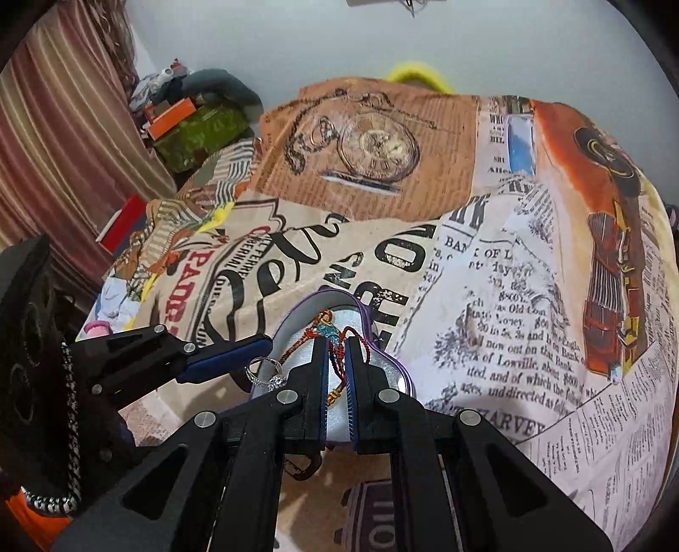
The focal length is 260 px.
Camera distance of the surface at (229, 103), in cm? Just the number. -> 118.5
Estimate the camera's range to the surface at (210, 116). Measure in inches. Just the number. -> 44.6
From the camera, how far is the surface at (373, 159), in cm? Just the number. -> 36.2
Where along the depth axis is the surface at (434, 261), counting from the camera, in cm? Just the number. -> 20.0
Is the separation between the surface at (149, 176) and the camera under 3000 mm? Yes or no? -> yes
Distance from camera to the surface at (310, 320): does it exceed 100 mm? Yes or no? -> yes
